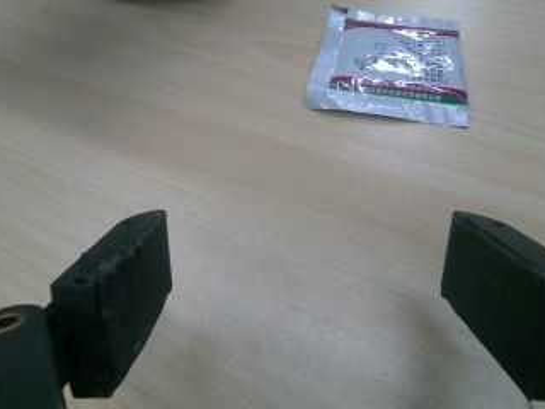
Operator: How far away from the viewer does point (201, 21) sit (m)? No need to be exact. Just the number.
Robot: 0.22
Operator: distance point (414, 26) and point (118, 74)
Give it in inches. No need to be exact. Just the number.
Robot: 6
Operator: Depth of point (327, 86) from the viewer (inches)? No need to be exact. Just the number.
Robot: 7
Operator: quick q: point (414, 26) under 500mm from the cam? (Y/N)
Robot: Y
